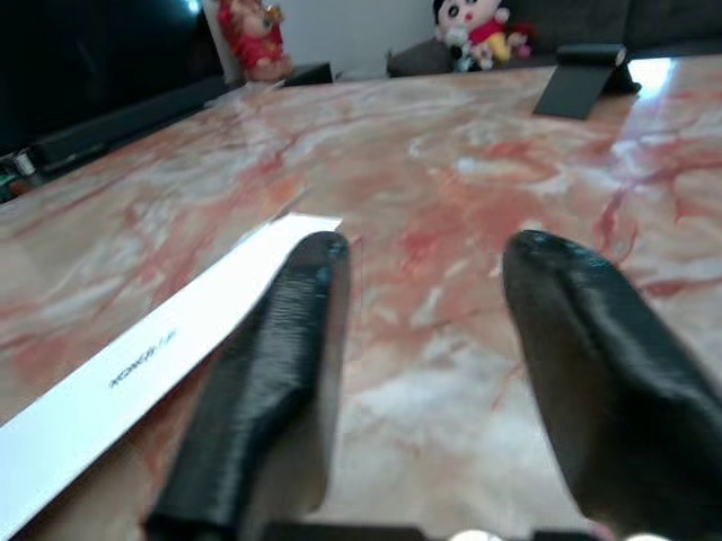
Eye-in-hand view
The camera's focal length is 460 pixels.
Question: Say how far point (568, 256) is from point (490, 488). Use millimeters. A rough figure will do. Number only.
Answer: 129

Question: Can you see whether point (568, 256) or point (20, 450) is farther from the camera?
Answer: point (20, 450)

Question: How far is point (438, 281) from me, looking through this camera in millimeters? A rough figure will do. Number only.
Answer: 293

